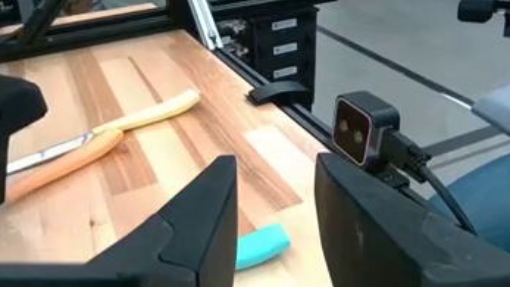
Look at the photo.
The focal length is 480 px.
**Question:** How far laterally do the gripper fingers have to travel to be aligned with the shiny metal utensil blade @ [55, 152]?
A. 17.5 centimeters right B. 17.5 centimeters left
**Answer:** B

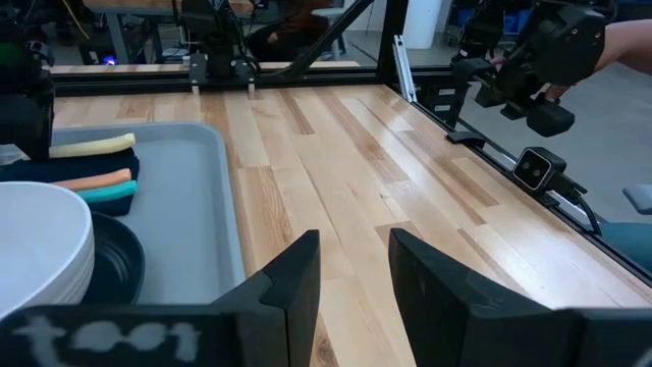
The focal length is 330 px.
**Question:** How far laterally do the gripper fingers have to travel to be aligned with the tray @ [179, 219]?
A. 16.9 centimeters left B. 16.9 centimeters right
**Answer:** A

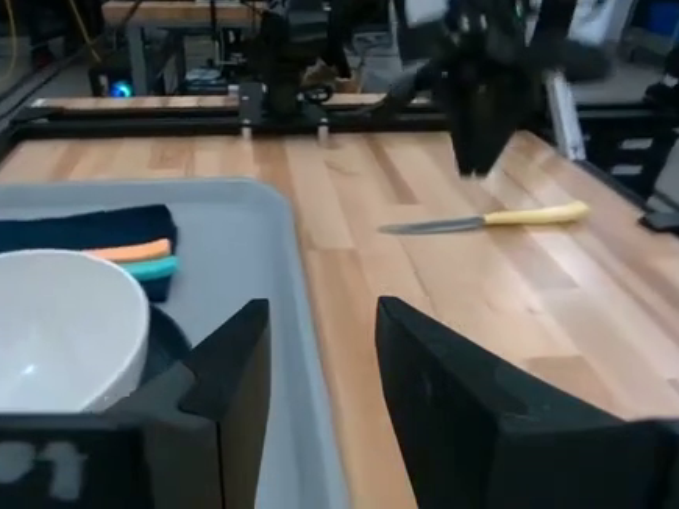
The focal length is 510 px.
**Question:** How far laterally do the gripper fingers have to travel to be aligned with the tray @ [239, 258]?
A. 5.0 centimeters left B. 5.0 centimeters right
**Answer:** A

